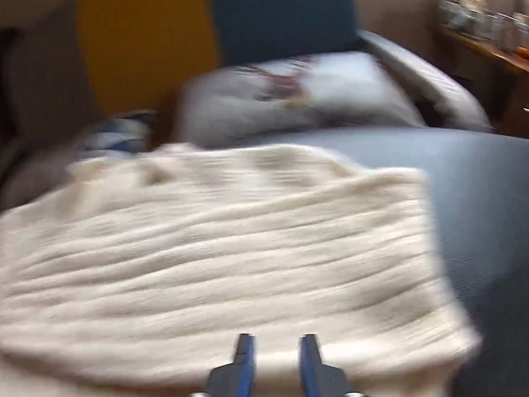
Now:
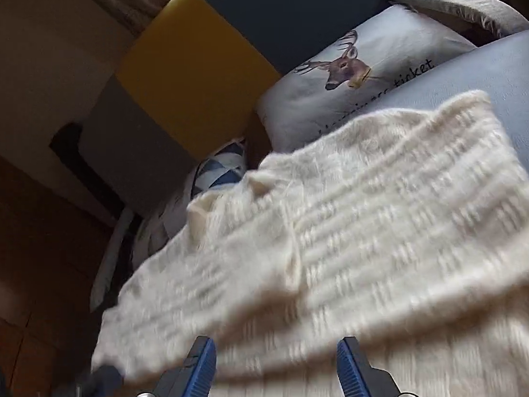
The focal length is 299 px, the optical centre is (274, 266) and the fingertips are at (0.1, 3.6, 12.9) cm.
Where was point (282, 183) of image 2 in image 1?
[182, 178]
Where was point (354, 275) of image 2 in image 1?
[237, 307]
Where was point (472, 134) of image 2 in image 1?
[396, 210]
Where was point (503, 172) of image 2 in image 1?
[415, 258]
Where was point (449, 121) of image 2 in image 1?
[378, 188]
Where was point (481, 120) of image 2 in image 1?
[410, 200]
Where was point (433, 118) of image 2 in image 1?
[364, 179]
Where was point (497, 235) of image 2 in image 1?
[389, 316]
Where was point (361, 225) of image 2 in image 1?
[255, 257]
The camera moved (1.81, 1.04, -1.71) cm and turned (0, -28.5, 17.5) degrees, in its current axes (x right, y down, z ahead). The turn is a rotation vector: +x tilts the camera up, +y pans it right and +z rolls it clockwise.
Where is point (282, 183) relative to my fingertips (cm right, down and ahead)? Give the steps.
Match in image 1: (182, 178)
Lens distortion: too large to triangulate
Depth ≈ 27.2 cm
Right of the camera ≈ 0.7 cm
Down from the camera ≈ -7.8 cm
Offset = (right, down, depth) - fingertips = (0.7, -7.8, 27.2) - (0.1, 3.6, 12.9) = (0.6, -11.4, 14.3) cm
Between the fingers? no
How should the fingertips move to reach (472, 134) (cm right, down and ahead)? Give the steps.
Match in image 1: (396, 210)
Lens distortion: too large to triangulate
Depth ≈ 13.8 cm
Right of the camera ≈ 12.0 cm
Down from the camera ≈ -7.9 cm
Offset = (right, down, depth) - fingertips = (12.0, -7.9, 13.8) - (0.1, 3.6, 12.9) = (11.9, -11.5, 0.9) cm
Between the fingers? no
